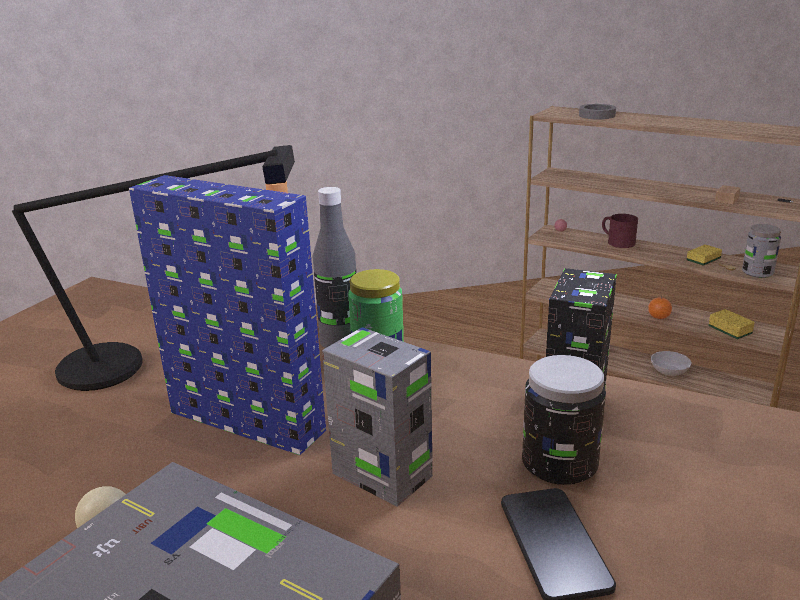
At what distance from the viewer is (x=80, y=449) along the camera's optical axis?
898 mm

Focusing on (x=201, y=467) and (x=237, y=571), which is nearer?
(x=237, y=571)

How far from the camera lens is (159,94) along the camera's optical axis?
2.86 m

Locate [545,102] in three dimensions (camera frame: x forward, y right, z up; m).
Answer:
(3.199, 0.614, 0.834)

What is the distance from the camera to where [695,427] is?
90.0 cm

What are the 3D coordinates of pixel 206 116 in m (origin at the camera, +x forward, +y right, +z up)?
(2.926, -0.747, 0.708)

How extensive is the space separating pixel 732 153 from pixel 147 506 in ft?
11.19

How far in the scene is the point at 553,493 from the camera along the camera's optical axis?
788mm

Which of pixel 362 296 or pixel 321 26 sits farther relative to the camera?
pixel 321 26

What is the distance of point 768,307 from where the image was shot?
319.7 centimetres

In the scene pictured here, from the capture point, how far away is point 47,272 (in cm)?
99.4

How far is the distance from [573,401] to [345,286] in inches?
15.98

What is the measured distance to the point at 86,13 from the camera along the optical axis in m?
2.69

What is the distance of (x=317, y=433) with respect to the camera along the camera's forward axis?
89.9 centimetres

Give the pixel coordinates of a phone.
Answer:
[557, 546]

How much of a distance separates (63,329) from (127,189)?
354mm

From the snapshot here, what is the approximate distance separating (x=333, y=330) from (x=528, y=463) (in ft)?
1.23

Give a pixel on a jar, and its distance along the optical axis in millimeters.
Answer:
[563,419], 771 millimeters
